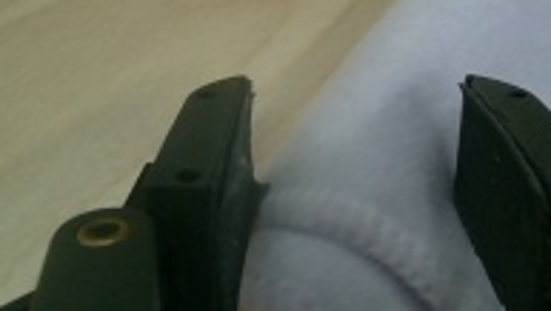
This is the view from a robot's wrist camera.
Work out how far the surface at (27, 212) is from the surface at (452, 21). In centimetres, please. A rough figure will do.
About 9 centimetres.
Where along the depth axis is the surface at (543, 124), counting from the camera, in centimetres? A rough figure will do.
Its depth is about 8 centimetres.
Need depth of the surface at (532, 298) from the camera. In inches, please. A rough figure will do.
I'd estimate 3 inches.
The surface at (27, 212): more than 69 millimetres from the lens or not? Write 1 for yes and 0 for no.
1
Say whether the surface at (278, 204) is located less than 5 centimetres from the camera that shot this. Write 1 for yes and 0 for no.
0
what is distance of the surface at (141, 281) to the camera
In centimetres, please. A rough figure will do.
It's 6 centimetres away.
